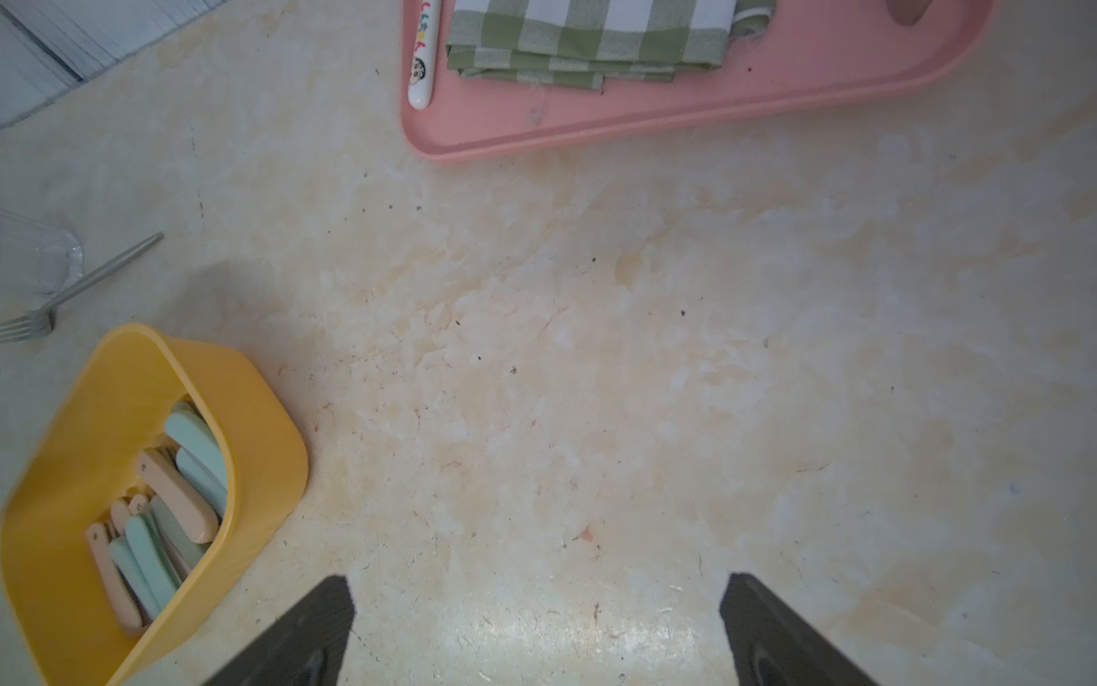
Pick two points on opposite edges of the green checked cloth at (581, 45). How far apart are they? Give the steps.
Physical size ≈ 16.5 cm
Edges: (447, 45), (727, 45)
Size in pixels = 727 - 447 = 280 px
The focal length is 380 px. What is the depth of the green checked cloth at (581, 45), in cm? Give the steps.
Distance = focal length · physical size / size in pixels = 380 · 16.5 / 280 = 22.4 cm
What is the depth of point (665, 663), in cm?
21.4
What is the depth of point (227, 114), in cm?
32.5
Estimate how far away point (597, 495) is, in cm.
22.7
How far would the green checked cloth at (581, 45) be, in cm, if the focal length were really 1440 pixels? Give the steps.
Distance = focal length · physical size / size in pixels = 1440 · 16.5 / 280 = 84.9 cm
